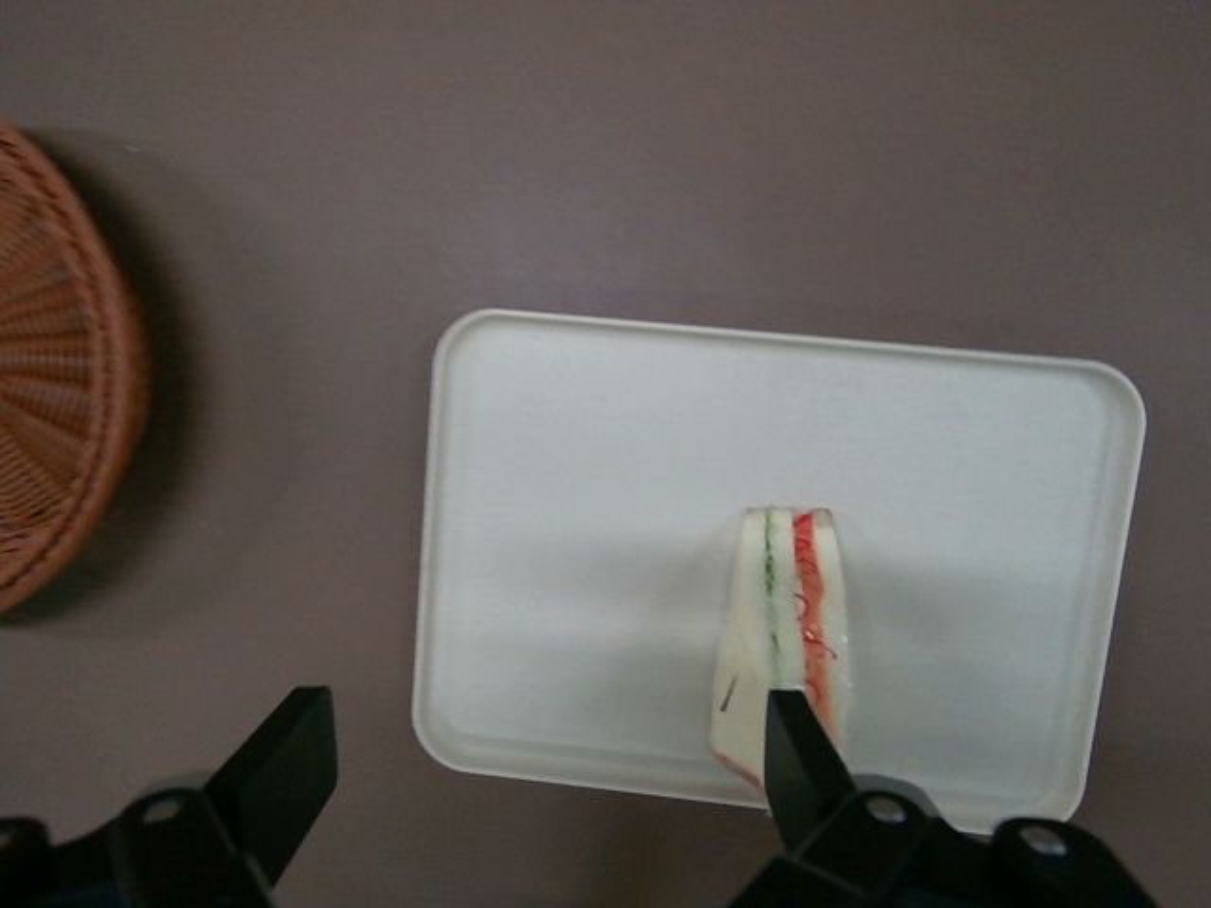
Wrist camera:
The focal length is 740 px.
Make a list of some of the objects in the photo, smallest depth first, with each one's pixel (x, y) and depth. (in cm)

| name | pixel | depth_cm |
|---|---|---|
| sandwich | [786, 627] | 39.9 |
| white tray | [591, 481] | 41.0 |
| brown wicker basket | [74, 366] | 41.0 |

